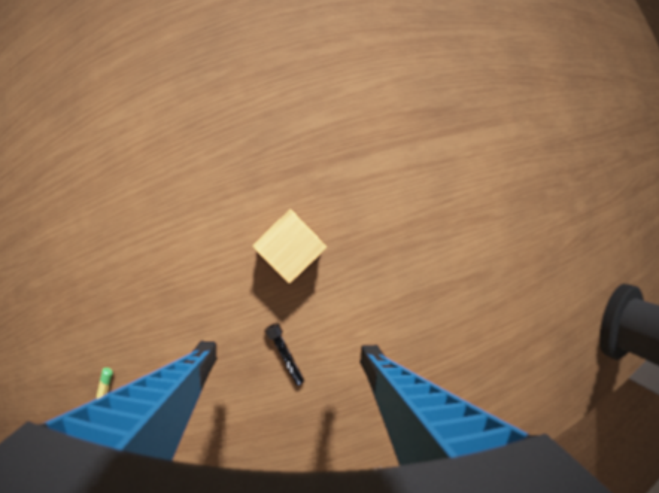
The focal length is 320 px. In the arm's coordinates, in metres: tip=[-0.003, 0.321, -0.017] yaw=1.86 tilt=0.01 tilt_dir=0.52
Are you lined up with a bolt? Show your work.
Bolt: pixel (284, 352)
Where the gripper would land: (289, 316)
Error right in the picture ≈ -0.003 m
Error up in the picture ≈ -0.024 m
Picture right, in the arm's axes = (cos(yaw), sin(yaw)) = (cos(1.86), sin(1.86)) = (-0.285, 0.958)
Picture up, in the arm's axes = (-sin(yaw), cos(yaw)) = (-0.958, -0.285)
Move = error right × picture right + error up × picture up = -0.003 × (-0.285, 0.958) + (-0.024) × (-0.958, -0.285) = (0.024, 0.004) m
New position = tip + move = (-0.003, 0.321) + (0.024, 0.004) = (0.021, 0.325) m
Distance to move = √(0.024² + 0.004²) = 0.024 m
Lined up (within 0.02 m)? 0.024 ≥ 0.02, so no
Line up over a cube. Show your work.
Cube: pixel (289, 246)
Where the gripper would land: (289, 316)
Error right in the picture ≈ -0.001 m
Error up in the picture ≈ 0.053 m
Picture right, in the arm's axes = (cos(yaw), sin(yaw)) = (cos(1.86), sin(1.86)) = (-0.285, 0.958)
Picture up, in the arm's axes = (-sin(yaw), cos(yaw)) = (-0.958, -0.285)
Move = error right × picture right + error up × picture up = -0.001 × (-0.285, 0.958) + 0.053 × (-0.958, -0.285) = (-0.050, -0.016) m
New position = tip + move = (-0.003, 0.321) + (-0.050, -0.016) = (-0.053, 0.305) m
Distance to move = √((-0.050)² + (-0.016)²) = 0.052 m
Lined up before the move (within 0.02 m)? 0.052 ≥ 0.02, so no
